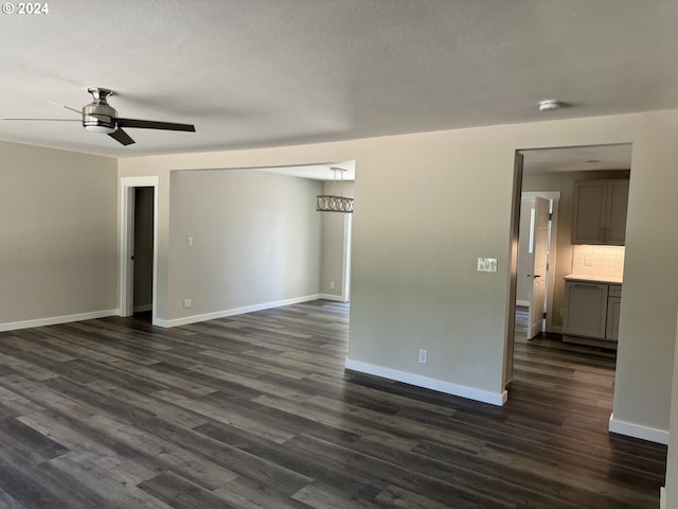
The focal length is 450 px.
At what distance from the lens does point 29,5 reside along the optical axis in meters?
1.90

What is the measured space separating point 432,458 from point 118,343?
418 centimetres

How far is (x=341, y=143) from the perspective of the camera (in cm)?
470

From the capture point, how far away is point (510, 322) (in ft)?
13.6

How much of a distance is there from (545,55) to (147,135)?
3900 millimetres

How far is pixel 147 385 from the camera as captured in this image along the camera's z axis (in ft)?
13.6

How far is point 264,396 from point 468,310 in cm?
196

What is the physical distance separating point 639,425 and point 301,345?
3.63 meters

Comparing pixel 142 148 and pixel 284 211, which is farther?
pixel 284 211

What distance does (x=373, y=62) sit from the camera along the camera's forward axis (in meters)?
2.39

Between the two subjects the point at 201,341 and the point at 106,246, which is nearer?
the point at 201,341

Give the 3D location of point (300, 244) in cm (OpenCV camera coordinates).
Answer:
(-76, -20, 884)

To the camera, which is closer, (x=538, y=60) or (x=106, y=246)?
(x=538, y=60)

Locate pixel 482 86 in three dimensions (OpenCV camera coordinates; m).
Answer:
(0.87, -1.02, 2.75)

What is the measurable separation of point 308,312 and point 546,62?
6.16 m

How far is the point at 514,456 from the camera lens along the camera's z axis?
9.93 ft

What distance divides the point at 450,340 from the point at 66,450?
3064 millimetres

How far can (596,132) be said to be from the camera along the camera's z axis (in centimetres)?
338

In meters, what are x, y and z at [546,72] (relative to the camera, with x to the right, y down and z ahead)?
(1.13, -0.99, 2.46)

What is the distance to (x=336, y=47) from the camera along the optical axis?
2205mm

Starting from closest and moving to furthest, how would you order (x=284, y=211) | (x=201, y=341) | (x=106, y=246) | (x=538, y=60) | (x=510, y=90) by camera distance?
(x=538, y=60)
(x=510, y=90)
(x=201, y=341)
(x=106, y=246)
(x=284, y=211)

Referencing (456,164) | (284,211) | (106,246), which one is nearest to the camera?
(456,164)

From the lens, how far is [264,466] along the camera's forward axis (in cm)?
281
